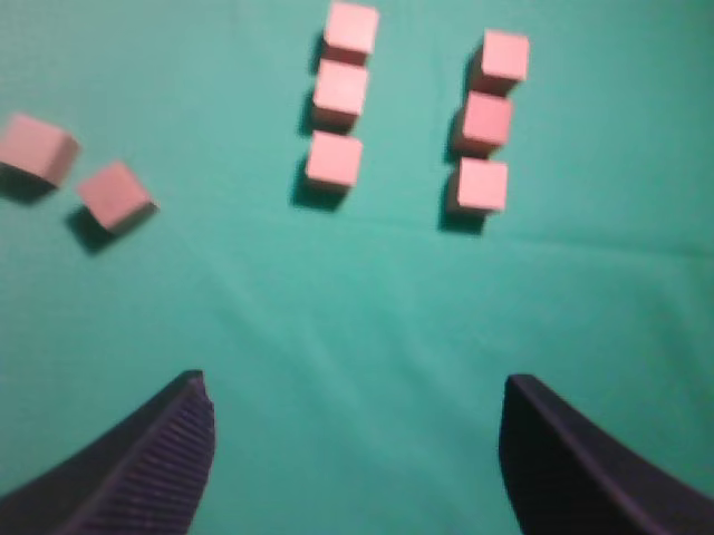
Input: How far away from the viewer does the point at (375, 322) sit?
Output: Approximately 35.3 centimetres.
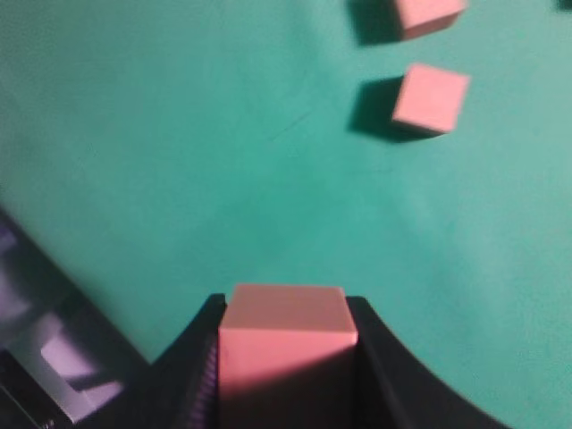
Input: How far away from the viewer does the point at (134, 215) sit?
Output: Approximately 29.0 centimetres.
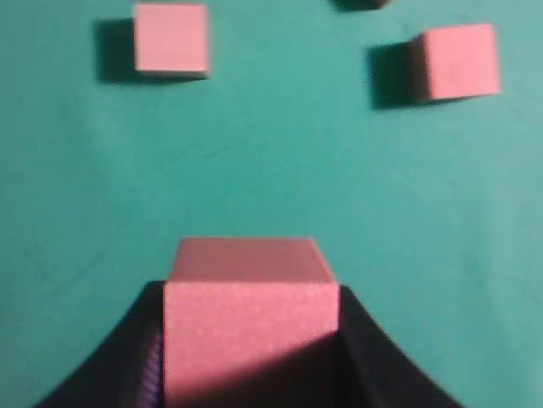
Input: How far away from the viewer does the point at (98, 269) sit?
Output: Approximately 27.7 centimetres.
